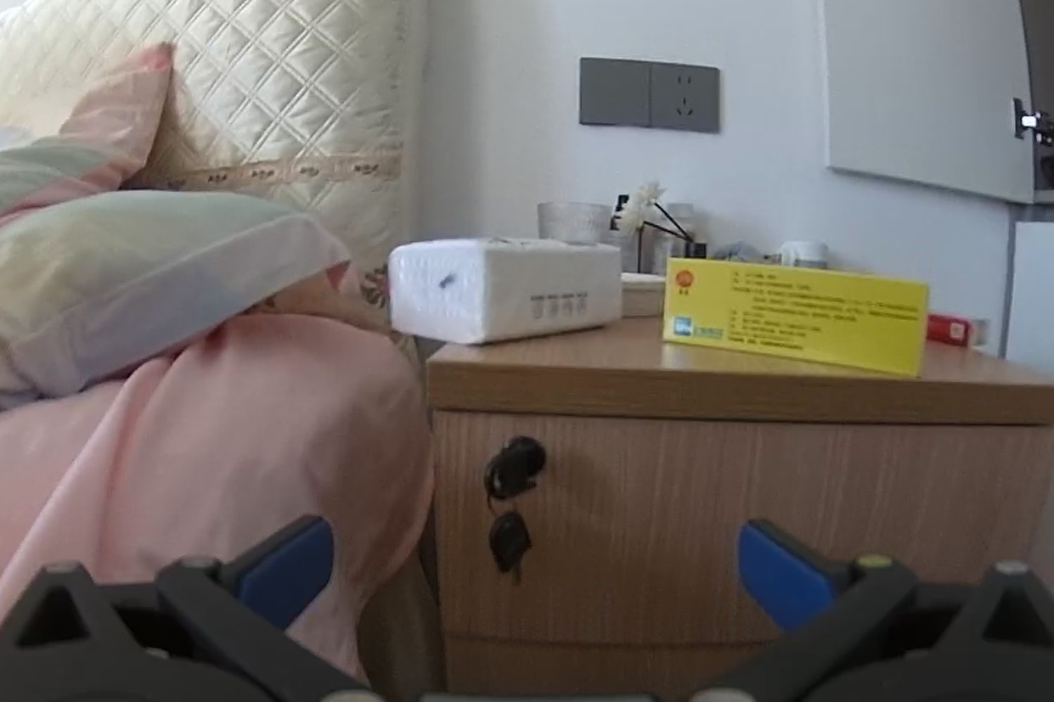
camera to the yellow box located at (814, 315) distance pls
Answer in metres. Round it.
around 0.33 m
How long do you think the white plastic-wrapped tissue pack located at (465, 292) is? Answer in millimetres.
around 155 mm
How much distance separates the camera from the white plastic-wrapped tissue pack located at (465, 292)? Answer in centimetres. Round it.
around 35 cm
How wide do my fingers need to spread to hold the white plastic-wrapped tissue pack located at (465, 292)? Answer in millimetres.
around 56 mm
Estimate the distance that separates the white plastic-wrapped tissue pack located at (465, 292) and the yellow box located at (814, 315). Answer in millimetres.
around 197 mm
